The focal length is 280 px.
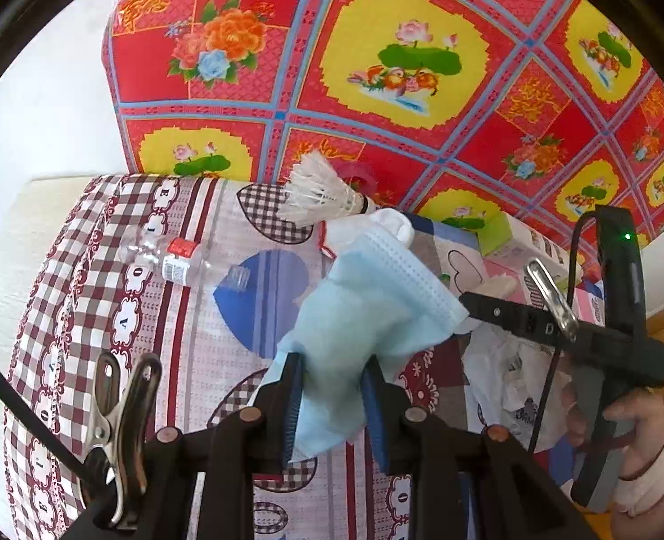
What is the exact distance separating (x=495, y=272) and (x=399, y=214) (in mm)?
171

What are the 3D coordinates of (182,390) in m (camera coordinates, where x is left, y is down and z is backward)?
(0.094, 0.074, -0.143)

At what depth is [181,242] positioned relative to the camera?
0.163 m

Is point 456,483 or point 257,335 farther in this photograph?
point 257,335

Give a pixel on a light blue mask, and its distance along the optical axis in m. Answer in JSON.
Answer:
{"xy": [367, 317], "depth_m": 0.102}

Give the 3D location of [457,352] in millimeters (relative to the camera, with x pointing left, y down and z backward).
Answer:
(-112, 72, -220)

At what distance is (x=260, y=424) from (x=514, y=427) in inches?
8.92

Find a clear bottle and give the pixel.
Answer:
(180, 265)

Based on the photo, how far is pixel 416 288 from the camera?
9.9cm

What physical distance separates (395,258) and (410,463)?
6.9 cm

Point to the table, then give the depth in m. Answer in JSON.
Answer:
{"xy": [196, 357], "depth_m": 0.157}

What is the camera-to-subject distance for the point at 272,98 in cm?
17.3

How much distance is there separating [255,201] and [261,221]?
20 millimetres

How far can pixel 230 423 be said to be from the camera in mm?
67

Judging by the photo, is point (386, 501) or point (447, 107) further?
point (447, 107)

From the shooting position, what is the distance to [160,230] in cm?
19.0

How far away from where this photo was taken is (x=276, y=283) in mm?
201

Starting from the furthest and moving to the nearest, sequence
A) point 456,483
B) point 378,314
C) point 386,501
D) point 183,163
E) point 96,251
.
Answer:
point 183,163 > point 96,251 > point 386,501 > point 378,314 > point 456,483

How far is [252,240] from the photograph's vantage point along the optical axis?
0.213 metres

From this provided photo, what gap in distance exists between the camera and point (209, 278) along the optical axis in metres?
0.186
